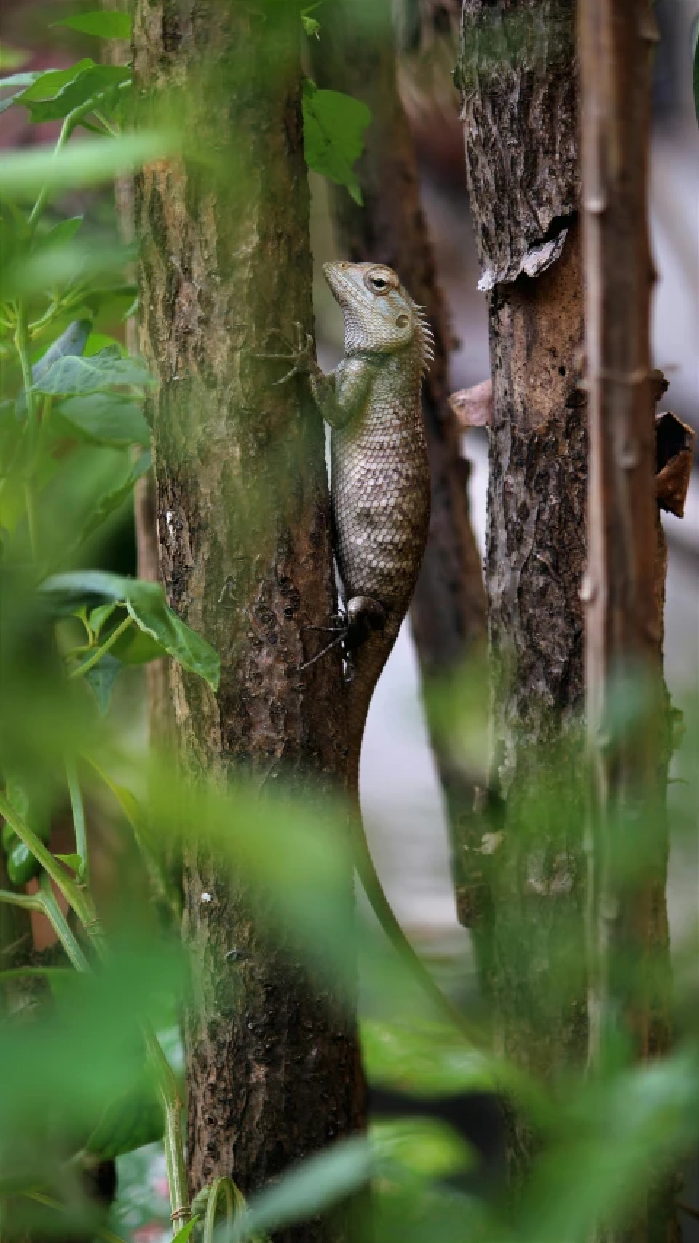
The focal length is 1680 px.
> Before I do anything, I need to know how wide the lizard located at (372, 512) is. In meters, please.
Best guess: 0.025 meters.
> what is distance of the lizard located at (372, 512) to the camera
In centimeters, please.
Roughly 44.1 centimeters.
